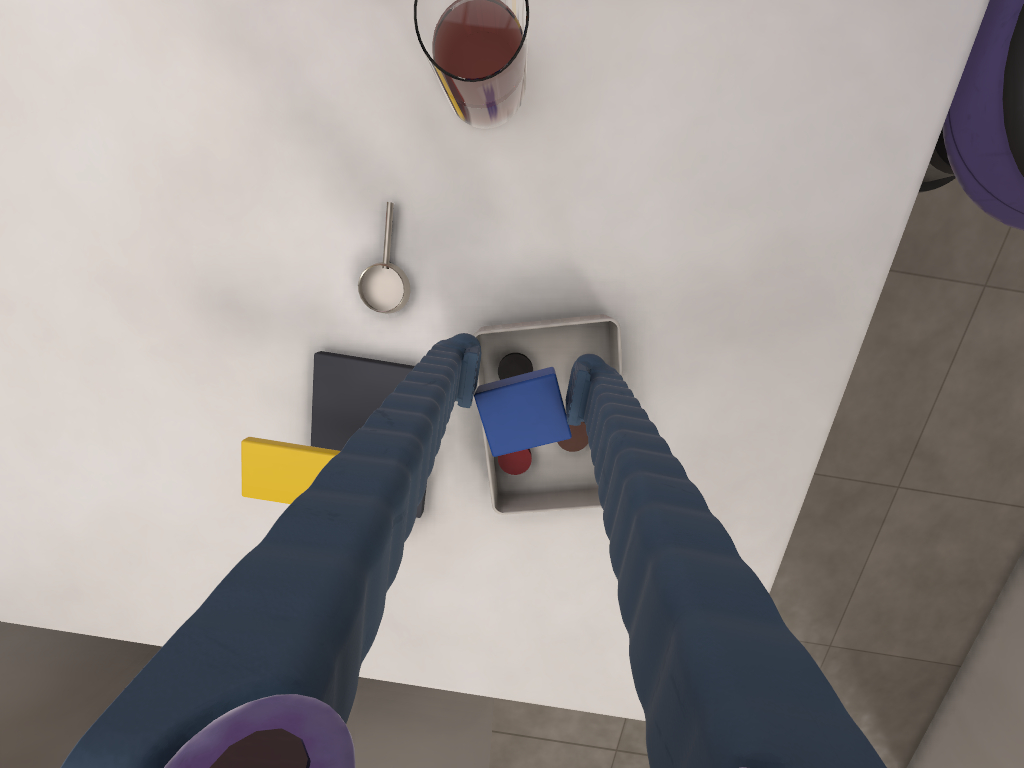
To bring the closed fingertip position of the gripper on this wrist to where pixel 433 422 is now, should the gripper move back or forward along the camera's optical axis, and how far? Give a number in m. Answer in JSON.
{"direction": "back", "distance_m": 0.144}

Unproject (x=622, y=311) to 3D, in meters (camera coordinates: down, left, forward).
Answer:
(-0.068, -0.104, 0.393)

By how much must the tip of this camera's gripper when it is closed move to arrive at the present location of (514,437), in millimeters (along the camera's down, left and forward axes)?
(43, 7, -3)

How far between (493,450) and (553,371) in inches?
2.83

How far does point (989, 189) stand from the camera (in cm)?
40.2

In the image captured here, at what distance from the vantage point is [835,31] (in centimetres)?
33.3

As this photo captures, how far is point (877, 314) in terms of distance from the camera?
1135 millimetres

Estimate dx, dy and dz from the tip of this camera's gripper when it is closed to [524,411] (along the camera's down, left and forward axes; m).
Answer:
(0.024, 0.000, -0.008)

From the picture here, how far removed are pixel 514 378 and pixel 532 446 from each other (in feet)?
0.168

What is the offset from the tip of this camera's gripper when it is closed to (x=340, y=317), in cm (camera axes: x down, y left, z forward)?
(-6.0, 17.4, 10.0)

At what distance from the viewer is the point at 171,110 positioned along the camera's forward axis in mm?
363

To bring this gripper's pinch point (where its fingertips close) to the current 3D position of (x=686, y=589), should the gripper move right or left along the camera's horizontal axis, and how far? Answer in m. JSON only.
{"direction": "right", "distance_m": 0.026}

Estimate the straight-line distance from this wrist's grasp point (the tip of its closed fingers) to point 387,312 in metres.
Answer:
0.164

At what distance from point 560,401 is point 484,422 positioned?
56 mm

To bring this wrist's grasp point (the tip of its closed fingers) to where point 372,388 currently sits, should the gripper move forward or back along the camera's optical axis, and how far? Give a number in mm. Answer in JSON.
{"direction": "forward", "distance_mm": 102}

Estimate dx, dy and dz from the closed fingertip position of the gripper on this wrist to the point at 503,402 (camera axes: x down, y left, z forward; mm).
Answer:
(17, 15, -9)

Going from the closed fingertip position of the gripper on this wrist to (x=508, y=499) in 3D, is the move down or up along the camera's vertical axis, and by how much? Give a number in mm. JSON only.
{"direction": "down", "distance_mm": 123}

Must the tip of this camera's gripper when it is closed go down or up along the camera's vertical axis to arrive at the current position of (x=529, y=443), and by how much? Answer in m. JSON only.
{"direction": "down", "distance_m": 0.047}

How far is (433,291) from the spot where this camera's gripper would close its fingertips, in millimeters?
148

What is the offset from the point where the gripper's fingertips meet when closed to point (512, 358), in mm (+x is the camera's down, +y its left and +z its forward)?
(-20, 8, 91)
